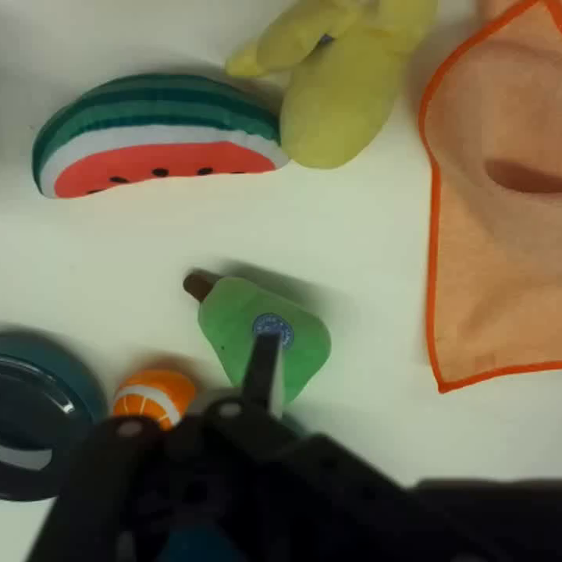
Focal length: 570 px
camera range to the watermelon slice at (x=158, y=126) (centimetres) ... 27
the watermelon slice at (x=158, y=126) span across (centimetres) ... 5
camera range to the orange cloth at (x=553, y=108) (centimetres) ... 29
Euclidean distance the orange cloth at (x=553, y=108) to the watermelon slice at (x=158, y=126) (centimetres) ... 20
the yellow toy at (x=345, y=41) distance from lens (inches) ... 10
